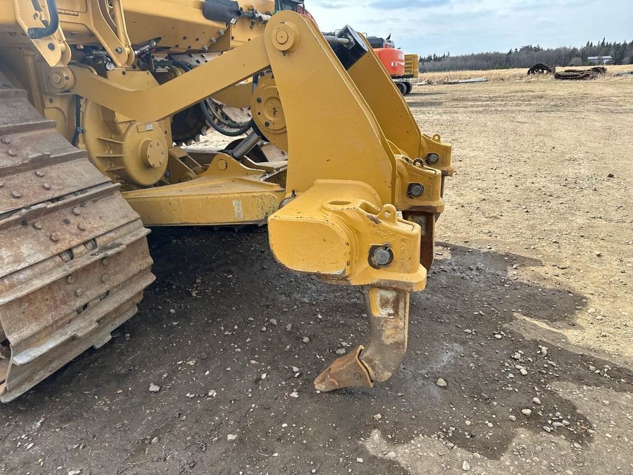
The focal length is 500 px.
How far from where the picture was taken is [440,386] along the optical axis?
259cm

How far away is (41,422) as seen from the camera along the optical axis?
7.73ft

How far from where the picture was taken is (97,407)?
245cm

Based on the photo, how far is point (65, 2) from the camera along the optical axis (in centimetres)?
261

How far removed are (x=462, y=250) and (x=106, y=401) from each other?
10.5 feet

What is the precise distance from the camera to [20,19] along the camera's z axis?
238 centimetres

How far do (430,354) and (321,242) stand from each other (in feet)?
4.05

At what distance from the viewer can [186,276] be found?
3.92 metres

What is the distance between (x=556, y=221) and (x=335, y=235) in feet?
13.3

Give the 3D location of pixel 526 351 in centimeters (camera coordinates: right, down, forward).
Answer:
(124, 67, 293)

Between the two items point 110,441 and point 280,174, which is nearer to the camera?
point 110,441

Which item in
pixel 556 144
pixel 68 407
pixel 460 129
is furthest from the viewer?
pixel 460 129

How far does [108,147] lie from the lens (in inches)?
129

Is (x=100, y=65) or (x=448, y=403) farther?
(x=100, y=65)

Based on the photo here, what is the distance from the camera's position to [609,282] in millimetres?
3850

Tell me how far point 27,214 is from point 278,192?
1.21 metres

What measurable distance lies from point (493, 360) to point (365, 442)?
3.40 ft

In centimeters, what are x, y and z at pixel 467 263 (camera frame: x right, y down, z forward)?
(128, 22, 424)

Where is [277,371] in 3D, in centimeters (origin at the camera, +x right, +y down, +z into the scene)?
(-21, 74, 274)

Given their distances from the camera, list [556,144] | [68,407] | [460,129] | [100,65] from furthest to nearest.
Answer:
[460,129] > [556,144] > [100,65] > [68,407]

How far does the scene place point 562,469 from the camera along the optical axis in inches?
81.5

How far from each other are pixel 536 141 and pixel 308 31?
29.0 ft

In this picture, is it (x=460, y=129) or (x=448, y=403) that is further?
(x=460, y=129)
